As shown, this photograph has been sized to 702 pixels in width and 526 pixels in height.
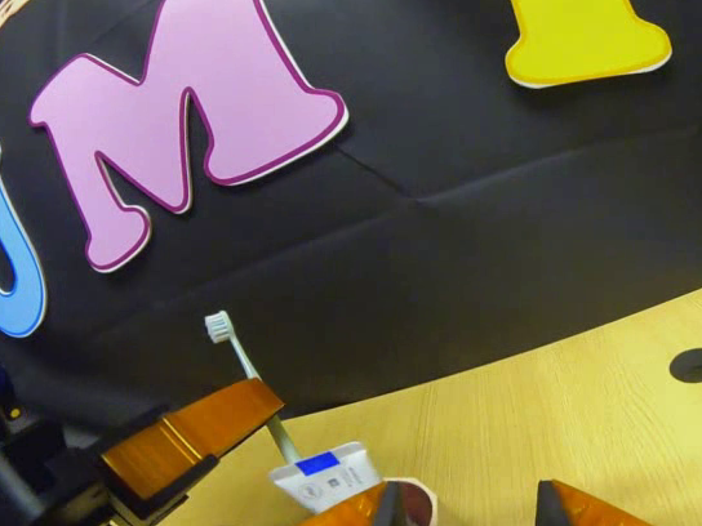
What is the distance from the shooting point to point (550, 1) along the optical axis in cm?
27.2

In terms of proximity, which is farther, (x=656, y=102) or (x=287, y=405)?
(x=287, y=405)

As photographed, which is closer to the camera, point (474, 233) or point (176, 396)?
point (474, 233)

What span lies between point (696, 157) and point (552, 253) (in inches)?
7.67

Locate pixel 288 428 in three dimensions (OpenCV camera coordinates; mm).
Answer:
(-103, 267, 561)

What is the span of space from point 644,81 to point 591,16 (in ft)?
0.289

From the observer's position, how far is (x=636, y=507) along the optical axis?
17.8 centimetres

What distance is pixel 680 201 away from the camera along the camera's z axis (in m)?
0.321

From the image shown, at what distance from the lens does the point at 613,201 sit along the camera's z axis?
1.123ft

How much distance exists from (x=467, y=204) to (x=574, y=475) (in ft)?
0.938

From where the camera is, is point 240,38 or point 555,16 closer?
point 555,16

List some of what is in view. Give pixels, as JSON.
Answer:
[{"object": "toothbrush", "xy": [241, 357]}, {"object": "white toothpaste tube", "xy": [323, 476]}]

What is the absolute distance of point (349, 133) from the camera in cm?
36.7

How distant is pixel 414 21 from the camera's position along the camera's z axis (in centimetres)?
31.5

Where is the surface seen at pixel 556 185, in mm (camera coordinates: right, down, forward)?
(188, -88, 350)

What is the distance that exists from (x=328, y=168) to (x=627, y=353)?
362mm

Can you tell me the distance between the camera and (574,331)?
1.379 feet

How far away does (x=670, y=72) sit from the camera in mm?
268
